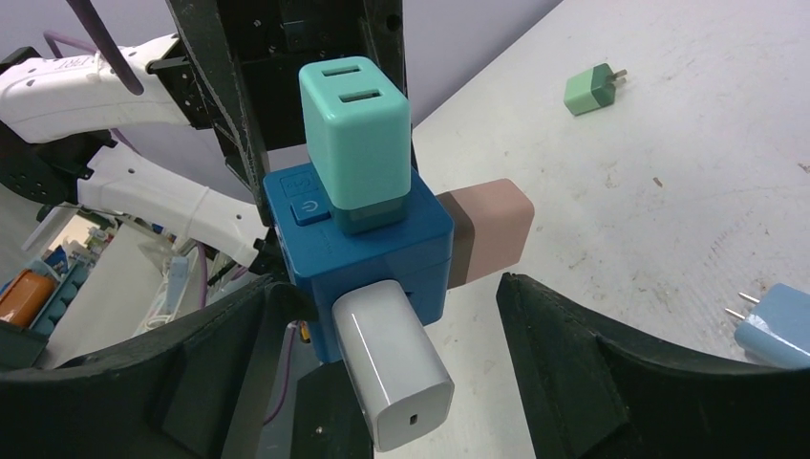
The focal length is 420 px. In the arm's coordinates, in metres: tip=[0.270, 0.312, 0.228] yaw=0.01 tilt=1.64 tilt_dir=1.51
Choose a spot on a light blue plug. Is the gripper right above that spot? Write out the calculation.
Light blue plug: pixel (772, 335)
Spot straight below the gripper: (407, 289)
Error right in the image ≈ 0.100 m
Error up in the image ≈ 0.025 m (measured parallel to the ground, though from here the point appears below the landing spot)
Image right, in the arm's axes = (cos(yaw), sin(yaw)) = (cos(0.01), sin(0.01)) = (1.000, 0.010)
Image up, in the arm's axes = (-sin(yaw), cos(yaw)) = (-0.010, 1.000)
Move = error right * image right + error up * image up = 0.100 * (1.000, 0.010) + 0.025 * (-0.010, 1.000) = (0.100, 0.026) m
New position = tip + move = (0.270, 0.312) + (0.100, 0.026) = (0.370, 0.338) m
Distance to move = sqrt(0.100^2 + 0.026^2) = 0.103 m
Lined up (within 0.02 m)? 0.103 >= 0.02, so no
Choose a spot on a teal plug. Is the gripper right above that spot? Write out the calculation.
Teal plug: pixel (355, 105)
Spot straight below the gripper: (407, 289)
Error right in the image ≈ 0.034 m (measured parallel to the ground, though from here the point appears left of the landing spot)
Error up in the image ≈ 0.011 m
Image right, in the arm's axes = (cos(yaw), sin(yaw)) = (cos(0.01), sin(0.01)) = (1.000, 0.010)
Image up, in the arm's axes = (-sin(yaw), cos(yaw)) = (-0.010, 1.000)
Move = error right * image right + error up * image up = 0.034 * (1.000, 0.010) + 0.011 * (-0.010, 1.000) = (0.034, 0.011) m
New position = tip + move = (0.270, 0.312) + (0.034, 0.011) = (0.304, 0.323) m
Distance to move = sqrt(0.034^2 + 0.011^2) = 0.036 m
Lined up (within 0.02 m)? 0.036 >= 0.02, so no
